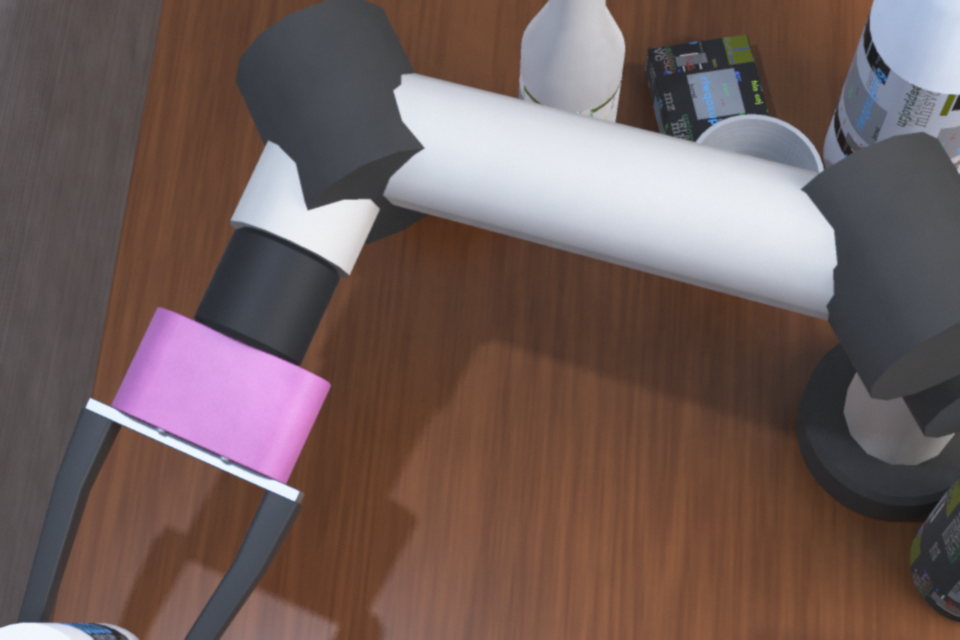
closer one (the spot at pixel (15, 345), the box located at (703, 85)) = box located at (703, 85)
the spot at pixel (721, 109) camera depth (centimetres) = 120.0
the spot at pixel (205, 354) observed depth (centimetres) = 91.1
sensor-to-spot at pixel (296, 5) distance (centimetres) = 126.2
the spot at pixel (908, 457) depth (from camera) (centimetres) = 108.4
camera depth of the spot at pixel (545, 268) (centimetres) = 118.4
the spot at pixel (710, 491) depth (from camera) (centimetres) = 112.5
